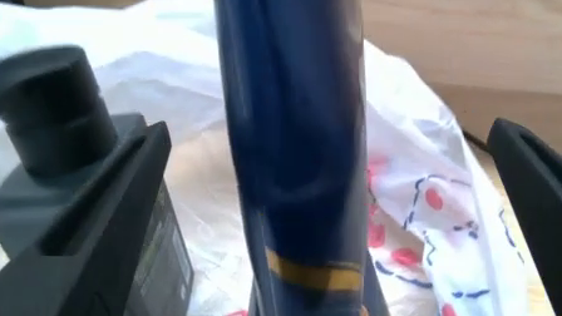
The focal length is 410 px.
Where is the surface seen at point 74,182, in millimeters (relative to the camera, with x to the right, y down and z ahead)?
(-66, 8, 136)

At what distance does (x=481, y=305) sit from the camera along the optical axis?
0.151m

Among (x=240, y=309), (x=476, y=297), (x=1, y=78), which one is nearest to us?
(x=1, y=78)

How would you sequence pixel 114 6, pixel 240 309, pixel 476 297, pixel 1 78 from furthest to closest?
pixel 114 6
pixel 240 309
pixel 476 297
pixel 1 78

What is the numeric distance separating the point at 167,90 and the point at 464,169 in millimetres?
168

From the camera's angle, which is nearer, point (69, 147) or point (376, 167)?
point (69, 147)

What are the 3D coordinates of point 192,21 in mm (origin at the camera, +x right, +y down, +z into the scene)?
(-49, -76, 230)

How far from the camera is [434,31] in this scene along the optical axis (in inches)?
14.57

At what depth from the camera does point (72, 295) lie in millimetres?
70

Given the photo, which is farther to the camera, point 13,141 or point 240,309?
point 240,309

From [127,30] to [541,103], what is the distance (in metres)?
0.330

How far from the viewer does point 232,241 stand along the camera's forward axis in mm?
242

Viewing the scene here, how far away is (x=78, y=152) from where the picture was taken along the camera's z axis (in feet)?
0.456

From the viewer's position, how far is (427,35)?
0.375 meters

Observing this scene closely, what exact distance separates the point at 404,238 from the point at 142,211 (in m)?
0.151

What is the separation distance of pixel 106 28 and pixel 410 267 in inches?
7.50

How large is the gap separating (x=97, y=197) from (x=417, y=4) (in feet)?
1.148

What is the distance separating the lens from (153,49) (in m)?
0.210

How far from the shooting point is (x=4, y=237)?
13.5cm

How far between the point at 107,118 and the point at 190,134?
14.3 cm

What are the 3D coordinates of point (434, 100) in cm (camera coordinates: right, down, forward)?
(8.4, -3.1, 21.7)

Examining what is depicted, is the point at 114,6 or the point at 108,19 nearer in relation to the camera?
the point at 108,19

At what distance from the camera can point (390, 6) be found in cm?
37.2
